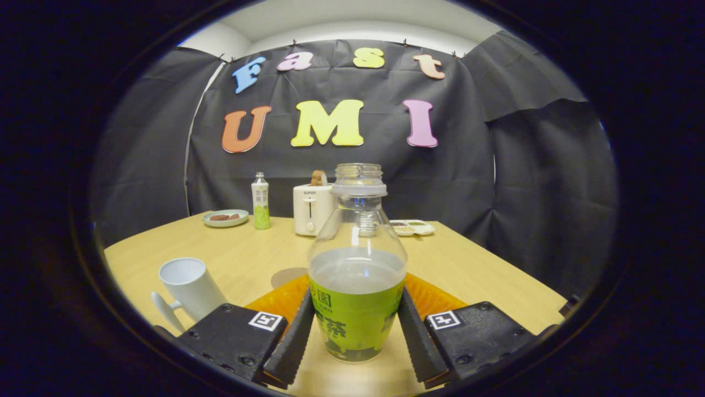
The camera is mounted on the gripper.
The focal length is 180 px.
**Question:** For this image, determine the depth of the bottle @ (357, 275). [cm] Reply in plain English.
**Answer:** The z-distance from the camera to the bottle @ (357, 275) is 8.2 centimeters.

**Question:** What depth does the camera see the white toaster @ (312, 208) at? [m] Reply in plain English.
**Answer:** Relative to the camera, the white toaster @ (312, 208) sits at a depth of 0.484 meters.

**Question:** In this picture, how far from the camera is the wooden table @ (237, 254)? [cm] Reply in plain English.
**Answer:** In camera coordinates, the wooden table @ (237, 254) has a depth of 33.9 centimeters.

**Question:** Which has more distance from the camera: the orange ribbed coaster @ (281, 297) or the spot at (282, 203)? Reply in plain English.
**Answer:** Of the spot at (282, 203) and the orange ribbed coaster @ (281, 297), the more distant from the viewpoint is the spot at (282, 203).

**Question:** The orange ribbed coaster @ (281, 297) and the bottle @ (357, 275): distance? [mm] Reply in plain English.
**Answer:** The estimated distance from the bottle @ (357, 275) to the orange ribbed coaster @ (281, 297) is 57 millimeters.

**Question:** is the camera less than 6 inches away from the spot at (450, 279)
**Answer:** no

